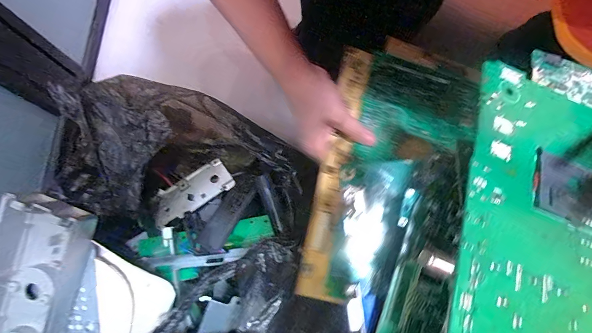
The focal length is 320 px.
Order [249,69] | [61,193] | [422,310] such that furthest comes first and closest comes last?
1. [249,69]
2. [61,193]
3. [422,310]

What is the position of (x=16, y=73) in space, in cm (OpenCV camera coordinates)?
(-34.6, -11.5, 39.7)

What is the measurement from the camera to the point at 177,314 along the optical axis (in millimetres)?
297

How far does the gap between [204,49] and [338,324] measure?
1.462 feet

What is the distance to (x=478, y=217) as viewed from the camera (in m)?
0.135

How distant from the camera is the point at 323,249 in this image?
0.945 ft

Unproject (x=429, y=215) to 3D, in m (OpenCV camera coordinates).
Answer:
(0.069, 0.025, 0.165)

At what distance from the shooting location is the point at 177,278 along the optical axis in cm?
38.0

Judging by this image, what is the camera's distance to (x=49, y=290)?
1.085ft

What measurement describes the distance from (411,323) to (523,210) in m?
0.073

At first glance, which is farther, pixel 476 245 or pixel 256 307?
pixel 256 307

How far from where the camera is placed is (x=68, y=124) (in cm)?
45.7

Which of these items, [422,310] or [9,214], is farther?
[9,214]

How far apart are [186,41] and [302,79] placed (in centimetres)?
30.9

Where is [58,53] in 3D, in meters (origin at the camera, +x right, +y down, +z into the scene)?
(-0.328, -0.156, 0.443)

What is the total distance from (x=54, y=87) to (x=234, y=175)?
0.765ft

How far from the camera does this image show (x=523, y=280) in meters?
0.130

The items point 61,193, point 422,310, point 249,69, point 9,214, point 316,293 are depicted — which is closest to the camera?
point 422,310

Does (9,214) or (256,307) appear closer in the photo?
(256,307)

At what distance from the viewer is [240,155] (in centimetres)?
47.4

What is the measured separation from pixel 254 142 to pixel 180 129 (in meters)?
0.087

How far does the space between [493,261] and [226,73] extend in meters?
0.468

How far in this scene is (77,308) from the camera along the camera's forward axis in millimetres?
347
